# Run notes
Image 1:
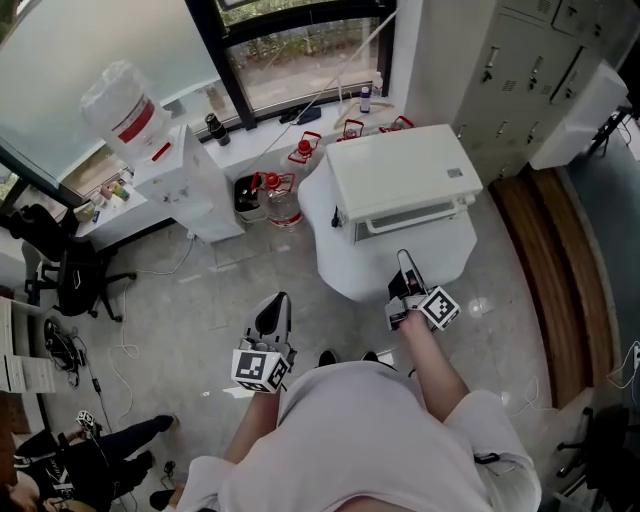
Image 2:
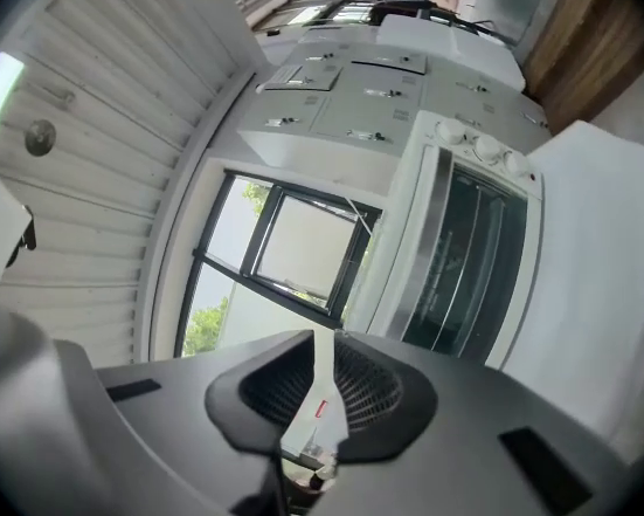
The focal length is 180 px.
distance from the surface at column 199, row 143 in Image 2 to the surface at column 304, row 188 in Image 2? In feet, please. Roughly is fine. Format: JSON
{"estimate_ft": 4}
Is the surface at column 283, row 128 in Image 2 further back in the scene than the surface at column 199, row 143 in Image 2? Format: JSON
{"estimate": false}
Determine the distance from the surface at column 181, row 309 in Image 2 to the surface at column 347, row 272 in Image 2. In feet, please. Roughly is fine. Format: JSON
{"estimate_ft": 6}
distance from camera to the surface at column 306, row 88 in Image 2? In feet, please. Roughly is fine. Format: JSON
{"estimate_ft": 2}
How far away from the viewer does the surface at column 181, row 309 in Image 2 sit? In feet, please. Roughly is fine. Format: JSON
{"estimate_ft": 5}
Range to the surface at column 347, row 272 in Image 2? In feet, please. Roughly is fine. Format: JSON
{"estimate_ft": 4}
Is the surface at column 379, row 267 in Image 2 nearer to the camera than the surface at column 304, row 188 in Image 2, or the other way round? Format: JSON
{"estimate": "surface at column 379, row 267 in Image 2"}
